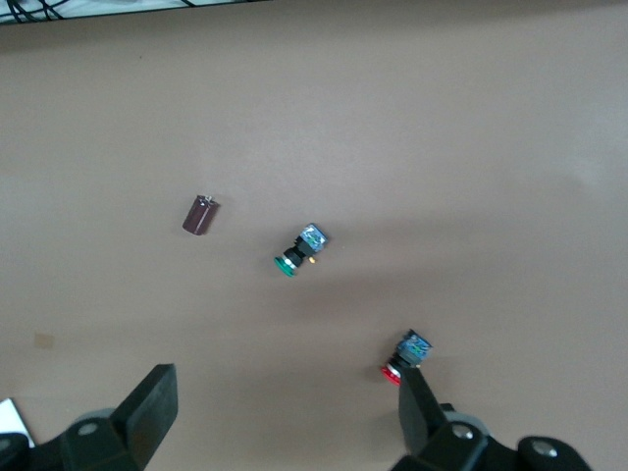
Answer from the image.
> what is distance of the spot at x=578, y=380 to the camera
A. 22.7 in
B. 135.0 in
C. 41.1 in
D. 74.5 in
A
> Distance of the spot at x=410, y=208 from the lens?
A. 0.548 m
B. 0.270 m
A
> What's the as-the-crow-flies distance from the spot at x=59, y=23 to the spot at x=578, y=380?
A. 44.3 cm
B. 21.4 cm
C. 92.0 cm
C
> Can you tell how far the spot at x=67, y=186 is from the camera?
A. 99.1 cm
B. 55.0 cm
B
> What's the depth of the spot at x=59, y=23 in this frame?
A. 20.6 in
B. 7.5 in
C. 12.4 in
A
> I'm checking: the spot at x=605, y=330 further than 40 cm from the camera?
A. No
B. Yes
B
